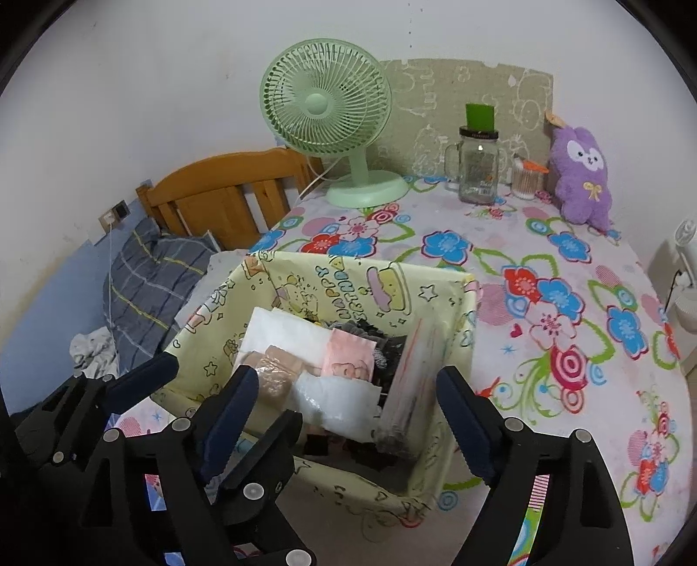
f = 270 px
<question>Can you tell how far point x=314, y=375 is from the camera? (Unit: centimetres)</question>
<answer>The depth is 16.1 cm.</answer>
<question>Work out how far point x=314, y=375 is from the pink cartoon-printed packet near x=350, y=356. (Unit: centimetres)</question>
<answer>It comes to 3.3 cm.</answer>
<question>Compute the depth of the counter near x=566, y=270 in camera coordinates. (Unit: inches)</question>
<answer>Roughly 11.0 in.</answer>
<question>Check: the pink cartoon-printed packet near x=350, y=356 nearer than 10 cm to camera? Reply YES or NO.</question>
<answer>NO</answer>
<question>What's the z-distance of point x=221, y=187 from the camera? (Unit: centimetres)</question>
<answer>76.1 cm.</answer>
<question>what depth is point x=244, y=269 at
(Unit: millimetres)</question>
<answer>About 228 mm from the camera.</answer>
